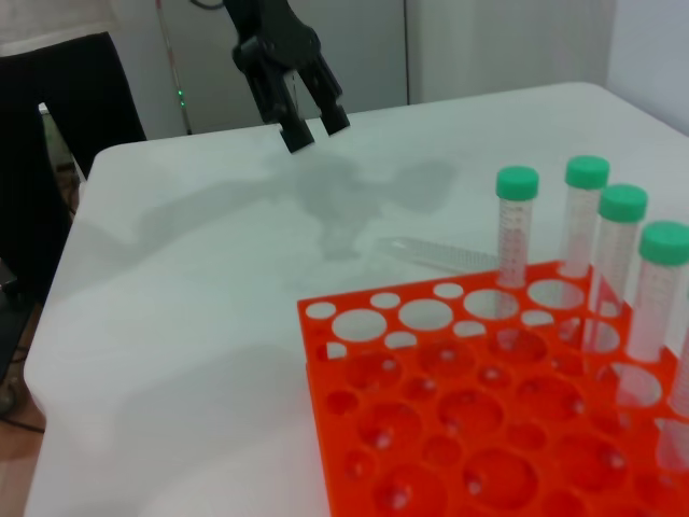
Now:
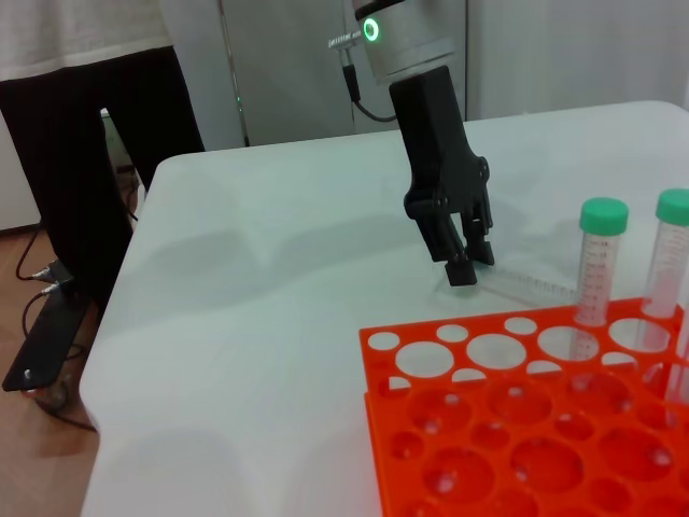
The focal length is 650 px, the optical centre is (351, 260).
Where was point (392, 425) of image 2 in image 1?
[328, 386]
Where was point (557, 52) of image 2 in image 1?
[491, 38]
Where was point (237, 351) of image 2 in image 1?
[182, 332]
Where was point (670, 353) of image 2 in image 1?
[583, 309]
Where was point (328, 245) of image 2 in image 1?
[270, 227]
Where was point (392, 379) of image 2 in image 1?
[329, 345]
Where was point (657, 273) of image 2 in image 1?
[569, 236]
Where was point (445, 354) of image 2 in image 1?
[378, 320]
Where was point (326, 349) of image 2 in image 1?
[270, 326]
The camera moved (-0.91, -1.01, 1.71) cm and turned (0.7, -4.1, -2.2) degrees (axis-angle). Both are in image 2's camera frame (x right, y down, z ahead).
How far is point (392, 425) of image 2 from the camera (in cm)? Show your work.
Same point in image 1: (328, 386)
Lens distortion: small
Corrected for the turn = (328, 386) rotated by (-0.7, 4.1, 2.2) degrees = (370, 394)
Shift in y = 394 - 425 = -31 px
Pixels from centre = 394 - 260 = 134 px
Depth = (focal length * move down - pixels from centre * move ahead) / shift = (650 * (-1.01) - 134 * 1.71) / (-31) = (-656.5 - 229.14) / (-31) = -885.64 / (-31) = 28.6 cm
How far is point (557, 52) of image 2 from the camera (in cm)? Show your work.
Same point in image 1: (491, 38)
Lens distortion: small
Corrected for the turn = (491, 38) rotated by (-0.7, 4.1, 2.2) degrees = (548, 49)
Shift in x = 548 - 557 = -9 px, too small to triangulate
Depth by eye ~ 117.4 cm
